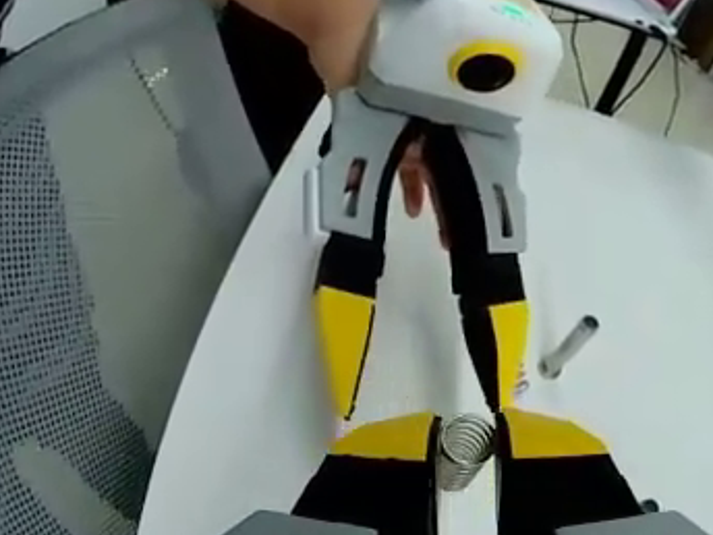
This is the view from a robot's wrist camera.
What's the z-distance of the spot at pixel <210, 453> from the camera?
0.22 meters

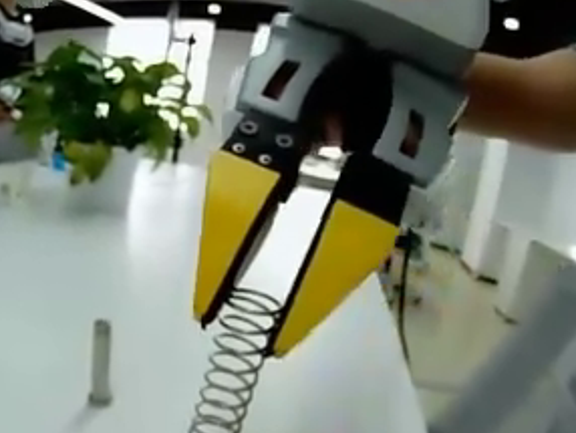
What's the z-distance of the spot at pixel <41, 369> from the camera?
0.25 meters

